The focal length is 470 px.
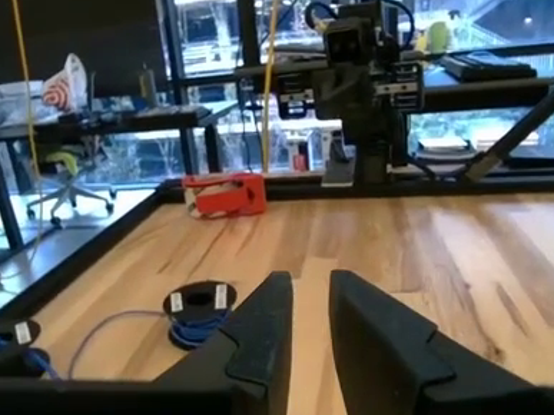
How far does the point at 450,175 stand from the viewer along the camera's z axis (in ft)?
2.442

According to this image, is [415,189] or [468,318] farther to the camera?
[415,189]

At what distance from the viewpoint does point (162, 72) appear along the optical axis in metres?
3.507

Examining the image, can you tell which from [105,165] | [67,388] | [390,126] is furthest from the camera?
[105,165]

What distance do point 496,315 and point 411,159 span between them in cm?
40.2

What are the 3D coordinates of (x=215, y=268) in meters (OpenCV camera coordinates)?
(-0.075, 0.073, 0.555)

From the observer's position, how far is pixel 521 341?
37.7 cm

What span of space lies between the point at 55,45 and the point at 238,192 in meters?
3.364

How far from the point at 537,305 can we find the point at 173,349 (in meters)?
0.328

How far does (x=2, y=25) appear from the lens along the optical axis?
3.444m

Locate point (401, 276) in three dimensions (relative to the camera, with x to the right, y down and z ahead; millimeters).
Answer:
(131, 73, 496)

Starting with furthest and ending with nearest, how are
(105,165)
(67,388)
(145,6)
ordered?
(105,165), (145,6), (67,388)

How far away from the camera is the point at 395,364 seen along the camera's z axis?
0.062 m

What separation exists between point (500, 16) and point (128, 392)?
390.3 centimetres

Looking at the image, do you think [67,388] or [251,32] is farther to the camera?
[251,32]

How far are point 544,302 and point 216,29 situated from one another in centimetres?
350.1

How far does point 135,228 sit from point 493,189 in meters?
0.555

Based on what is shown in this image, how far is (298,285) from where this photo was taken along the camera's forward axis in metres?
0.498

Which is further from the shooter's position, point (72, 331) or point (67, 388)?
point (72, 331)

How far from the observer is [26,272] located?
2.571 m

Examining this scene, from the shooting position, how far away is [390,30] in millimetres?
711

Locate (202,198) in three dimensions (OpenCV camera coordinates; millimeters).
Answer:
(-117, -15, 718)

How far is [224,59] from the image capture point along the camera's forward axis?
11.804 feet
